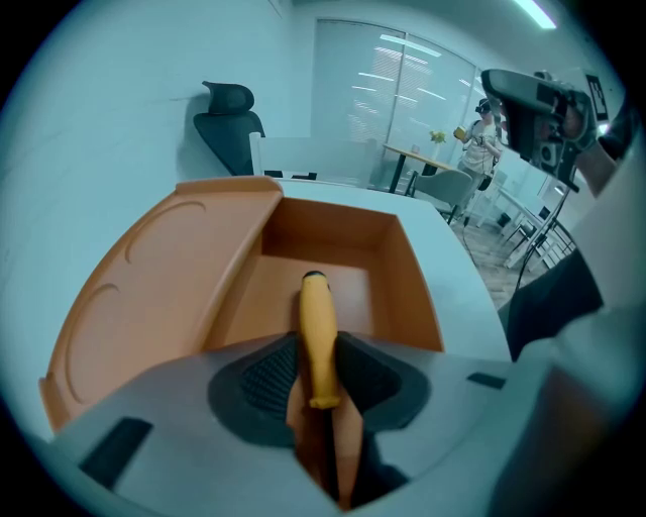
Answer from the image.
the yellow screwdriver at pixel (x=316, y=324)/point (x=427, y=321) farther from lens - the yellow screwdriver at pixel (x=316, y=324)
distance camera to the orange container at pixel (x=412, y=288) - 9.8 cm
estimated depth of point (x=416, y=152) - 128.0 cm
